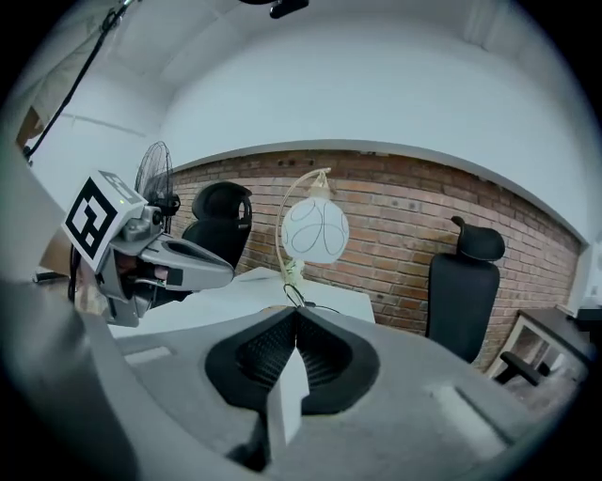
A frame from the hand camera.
The camera's distance to the spot at 300,116 comes out to 23.8 inches.
The straight-line distance between the spot at 340,318 and the spot at 300,116 is 33.6 inches.
Between the spot at 229,223 and the spot at 176,224, the one more in the foreground is the spot at 229,223.
From the viewpoint of this photo, the spot at 425,279 is 22.6 inches away.
Looking through the camera, the spot at 349,193 is about 27.1 inches away.
The camera's distance to the spot at 284,184 comes out to 31.7 inches.
The spot at 340,318 has a depth from the camera of 3.5 inches.
